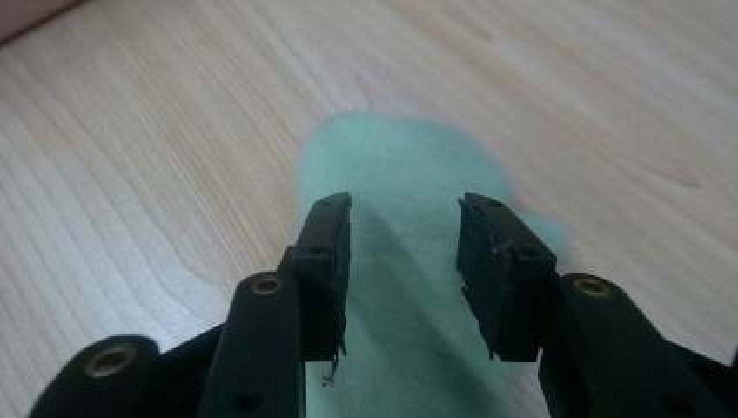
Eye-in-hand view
the spot at pixel [194, 206] z distance from camera: 14.1 centimetres
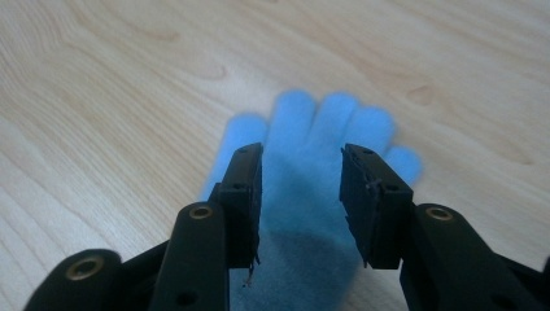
the spot at pixel [300, 100] z distance from camera: 14.6 centimetres
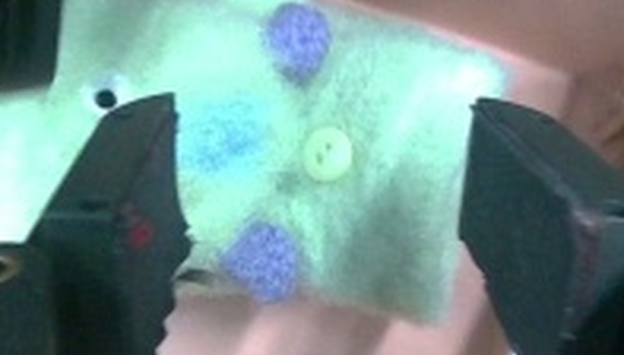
the fuzzy pale-green mitten at [286, 163] z distance from camera: 14.2 centimetres
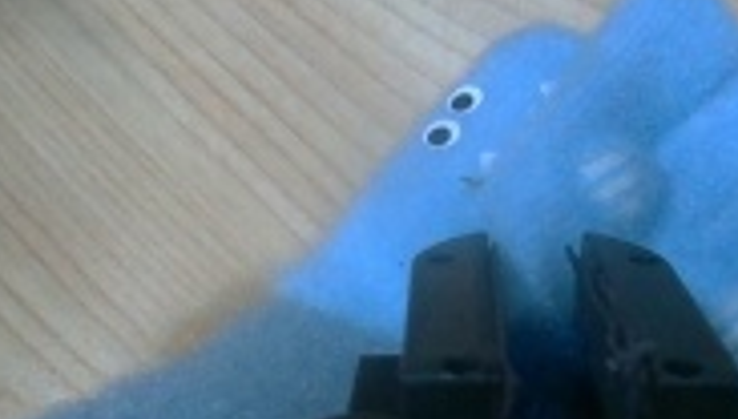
the spot at pixel [615, 30] z distance from camera: 11.4 centimetres
